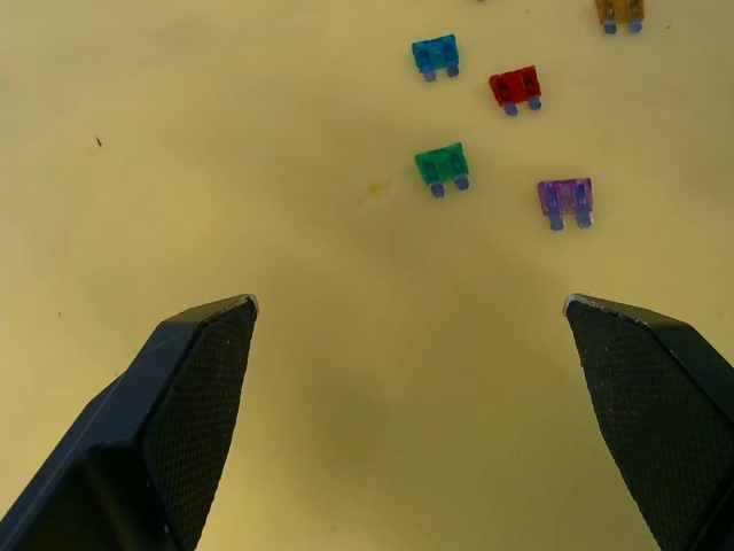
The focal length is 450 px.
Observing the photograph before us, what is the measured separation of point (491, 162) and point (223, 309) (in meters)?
0.131

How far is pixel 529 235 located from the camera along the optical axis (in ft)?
0.540

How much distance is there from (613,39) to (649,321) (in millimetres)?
170

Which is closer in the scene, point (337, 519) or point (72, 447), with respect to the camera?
point (72, 447)

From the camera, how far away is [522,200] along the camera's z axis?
0.170 metres

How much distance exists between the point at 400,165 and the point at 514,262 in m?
0.059

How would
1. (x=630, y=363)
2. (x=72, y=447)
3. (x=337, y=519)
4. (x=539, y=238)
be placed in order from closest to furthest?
(x=72, y=447), (x=630, y=363), (x=337, y=519), (x=539, y=238)

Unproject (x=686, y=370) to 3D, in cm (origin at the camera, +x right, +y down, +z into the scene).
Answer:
(4.7, 1.4, 6.5)

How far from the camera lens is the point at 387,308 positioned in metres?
0.155

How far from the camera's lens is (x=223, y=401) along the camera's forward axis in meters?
0.081

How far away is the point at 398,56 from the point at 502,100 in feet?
0.170

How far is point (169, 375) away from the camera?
0.063 meters

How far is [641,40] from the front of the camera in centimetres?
19.1

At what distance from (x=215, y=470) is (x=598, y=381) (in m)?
0.075

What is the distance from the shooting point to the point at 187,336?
0.071 m

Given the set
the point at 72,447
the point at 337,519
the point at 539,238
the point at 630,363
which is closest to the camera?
the point at 72,447

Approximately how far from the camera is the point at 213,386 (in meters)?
0.077

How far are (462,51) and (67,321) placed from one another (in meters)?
0.199

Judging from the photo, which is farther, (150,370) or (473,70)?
(473,70)

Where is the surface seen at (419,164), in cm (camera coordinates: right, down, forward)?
(2.0, -4.3, 17.8)

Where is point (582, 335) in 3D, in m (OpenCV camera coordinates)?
(0.046, 0.013, 0.097)

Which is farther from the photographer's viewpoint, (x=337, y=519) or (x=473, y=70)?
(x=473, y=70)

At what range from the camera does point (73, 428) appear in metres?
0.058
